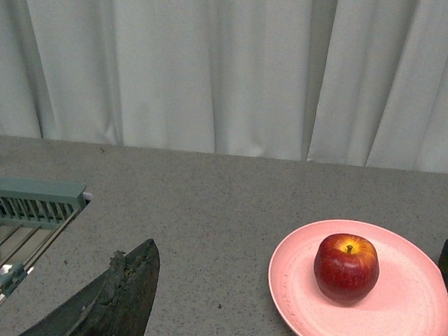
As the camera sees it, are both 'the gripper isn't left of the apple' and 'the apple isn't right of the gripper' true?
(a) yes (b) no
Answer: b
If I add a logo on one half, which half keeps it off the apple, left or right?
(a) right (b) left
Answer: b
